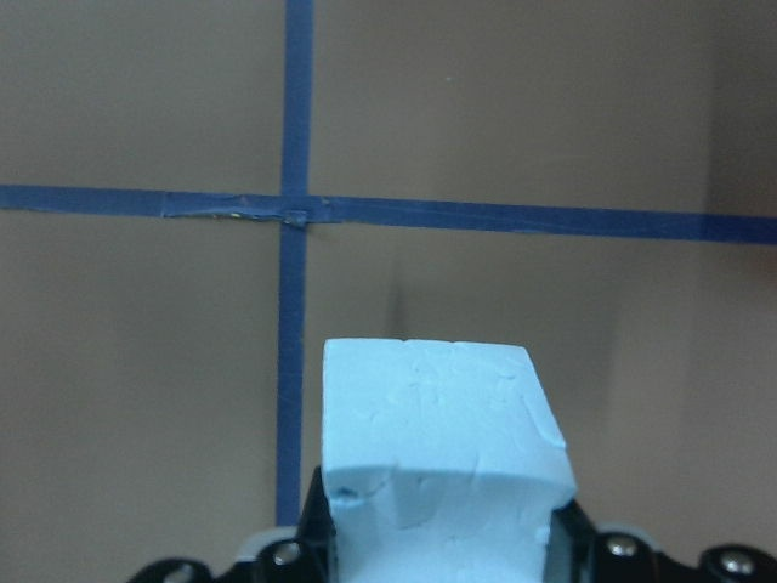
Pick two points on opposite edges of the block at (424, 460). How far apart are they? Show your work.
Actual size ≈ 5.5 cm
Edge pixels: (322, 460), (568, 460)
Apparent size = 568 − 322 = 246 px
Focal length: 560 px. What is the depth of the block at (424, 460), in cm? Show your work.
Depth = focal length × actual size / apparent size = 560 × 5.5 / 246 = 12.5 cm
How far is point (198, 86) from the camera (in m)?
0.208
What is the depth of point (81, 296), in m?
0.222
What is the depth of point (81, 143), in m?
0.213
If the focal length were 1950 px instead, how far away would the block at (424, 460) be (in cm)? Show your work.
Depth = focal length × actual size / apparent size = 1950 × 5.5 / 246 = 43.6 cm
